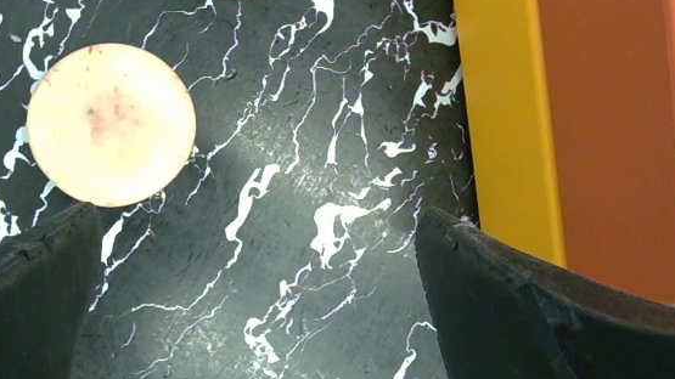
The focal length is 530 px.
Prompt: Relative to where the hand is now, is the orange box at (x=635, y=75) left or right?
[a] left [b] right
Response: [b]

Prompt: how much further does the gripper need to advance to be level with the orange box at (x=635, y=75)
[a] 493 millimetres [b] 71 millimetres [c] 136 millimetres [d] 259 millimetres
Response: [b]

